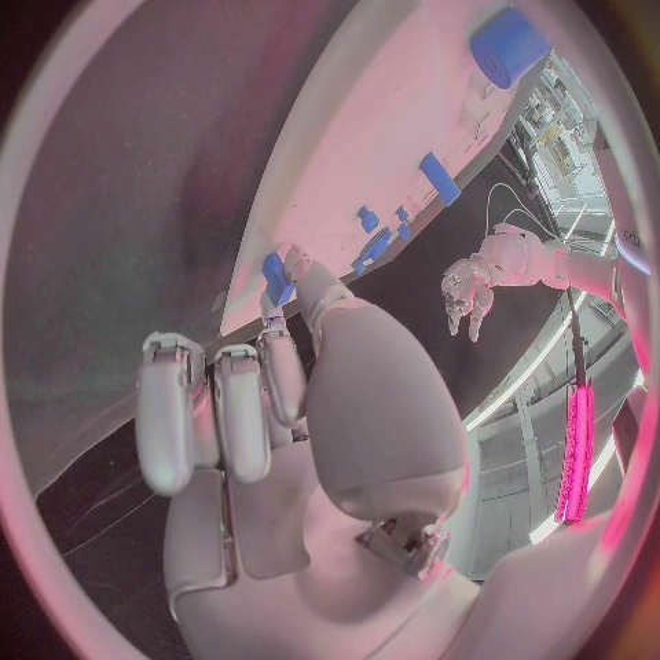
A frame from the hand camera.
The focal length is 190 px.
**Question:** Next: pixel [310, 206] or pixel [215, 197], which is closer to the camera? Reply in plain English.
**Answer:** Comparing pixel [310, 206] and pixel [215, 197], the smaller distance from the camera belongs to pixel [215, 197].

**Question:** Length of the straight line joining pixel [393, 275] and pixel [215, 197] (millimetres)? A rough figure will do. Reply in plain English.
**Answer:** The segment joining pixel [393, 275] and pixel [215, 197] has a length of 971 millimeters.

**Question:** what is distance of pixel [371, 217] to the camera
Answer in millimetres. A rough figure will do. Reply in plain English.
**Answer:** The depth of pixel [371, 217] is 121 millimeters.

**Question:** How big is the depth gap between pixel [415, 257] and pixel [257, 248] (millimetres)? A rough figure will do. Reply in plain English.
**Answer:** The difference in camera distance, pixel [415, 257] minus pixel [257, 248], is 755 millimeters.

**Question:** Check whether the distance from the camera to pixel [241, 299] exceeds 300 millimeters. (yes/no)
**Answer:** no

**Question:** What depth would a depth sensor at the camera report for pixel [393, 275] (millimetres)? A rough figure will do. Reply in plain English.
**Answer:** In this image, the depth of pixel [393, 275] is roughly 922 millimeters.

